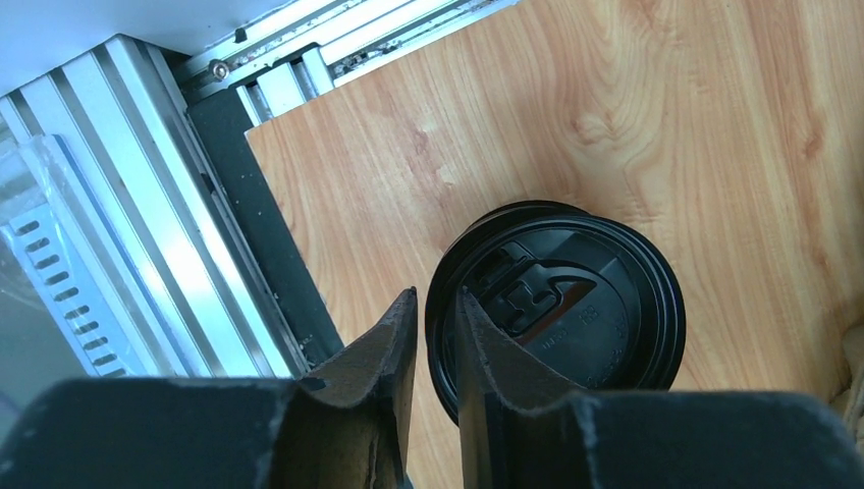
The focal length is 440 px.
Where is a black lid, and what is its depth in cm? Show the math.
Location: (568, 277)
Opposite edges: (426, 321), (676, 282)
Span in the image = sqrt((676 - 426)^2 + (321 - 282)^2) = 253 px
Actual span ≈ 8.9 cm
Distance = focal length * actual span / span in the image = 440 * 8.9 / 253 = 15.5 cm
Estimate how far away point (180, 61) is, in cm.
26.9
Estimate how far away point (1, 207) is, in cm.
25.6
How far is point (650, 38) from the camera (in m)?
0.202
